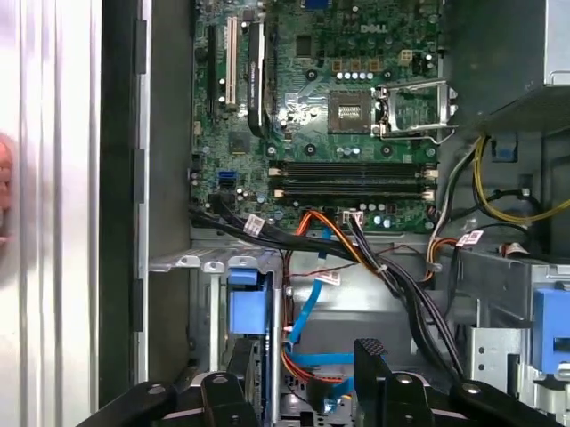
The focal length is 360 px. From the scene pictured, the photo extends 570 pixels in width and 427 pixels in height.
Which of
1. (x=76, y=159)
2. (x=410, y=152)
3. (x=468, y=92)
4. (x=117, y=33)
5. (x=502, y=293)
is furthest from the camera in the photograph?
(x=76, y=159)

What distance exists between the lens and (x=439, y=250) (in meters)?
0.33

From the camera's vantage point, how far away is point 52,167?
0.39 meters

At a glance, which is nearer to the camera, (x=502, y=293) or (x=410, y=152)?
(x=502, y=293)

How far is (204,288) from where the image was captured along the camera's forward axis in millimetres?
373

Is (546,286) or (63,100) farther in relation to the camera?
(63,100)

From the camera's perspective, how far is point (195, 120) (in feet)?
1.18

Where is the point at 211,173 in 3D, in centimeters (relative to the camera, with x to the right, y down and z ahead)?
(-7.2, -4.5, 35.8)

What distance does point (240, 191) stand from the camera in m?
0.35

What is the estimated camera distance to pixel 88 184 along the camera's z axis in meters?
0.39

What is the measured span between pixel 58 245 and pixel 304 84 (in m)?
0.32

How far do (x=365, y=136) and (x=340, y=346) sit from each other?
0.718 ft

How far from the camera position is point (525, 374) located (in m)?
0.20

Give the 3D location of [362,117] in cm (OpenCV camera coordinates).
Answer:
(7.8, -9.9, 34.9)

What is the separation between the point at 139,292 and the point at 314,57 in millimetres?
277

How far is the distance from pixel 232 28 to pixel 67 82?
19.7 cm

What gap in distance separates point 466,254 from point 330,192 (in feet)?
0.42

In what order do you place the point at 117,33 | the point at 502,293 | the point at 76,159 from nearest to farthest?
1. the point at 117,33
2. the point at 502,293
3. the point at 76,159

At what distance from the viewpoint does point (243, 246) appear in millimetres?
349

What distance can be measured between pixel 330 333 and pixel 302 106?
0.24 meters

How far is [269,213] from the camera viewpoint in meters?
0.35

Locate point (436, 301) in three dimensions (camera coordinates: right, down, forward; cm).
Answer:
(13.0, 7.1, 29.7)

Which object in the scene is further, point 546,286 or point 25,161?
point 25,161
